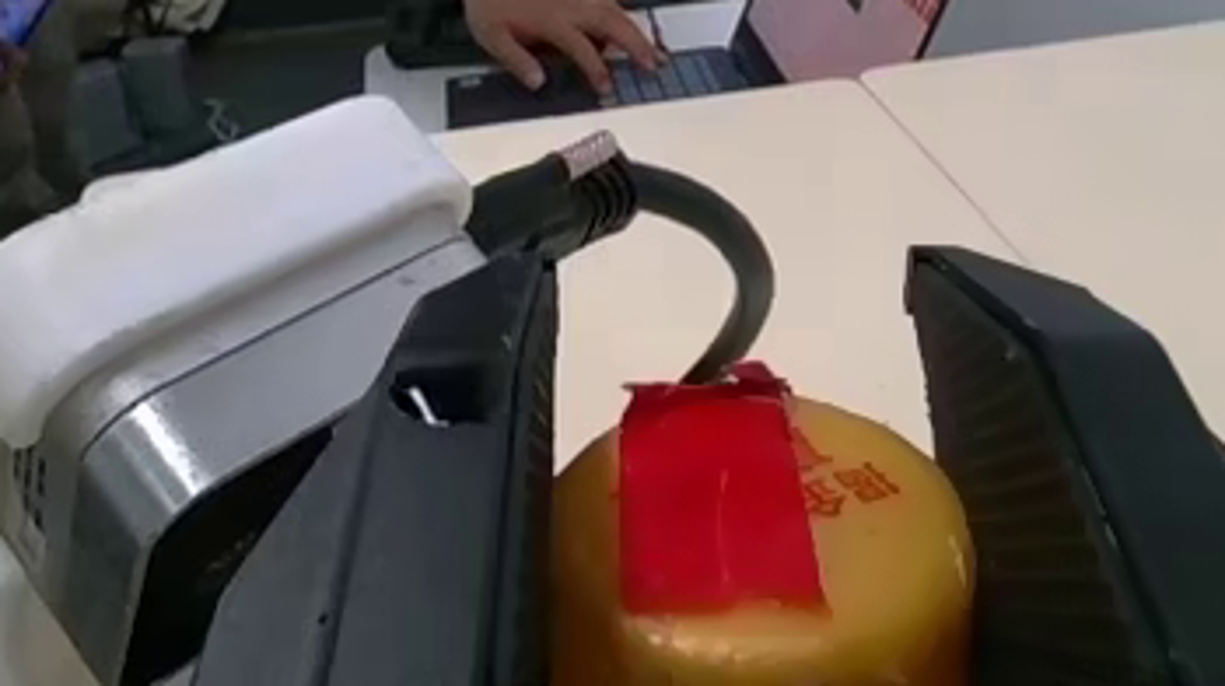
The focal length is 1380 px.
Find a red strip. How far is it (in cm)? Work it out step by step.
Position in the image: (715, 526)
Edge pixels: (620, 494), (798, 485)
Size in the image = sqrt((798 - 620)**2 + (494 - 485)**2) = 178 px
Actual size ~ 1.1 cm
Distance = focal length * actual size / size in the image = 1380 * 1.1 / 178 = 8.5 cm
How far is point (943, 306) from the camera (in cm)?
9.4
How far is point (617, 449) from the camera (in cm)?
9.1
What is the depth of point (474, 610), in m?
0.062
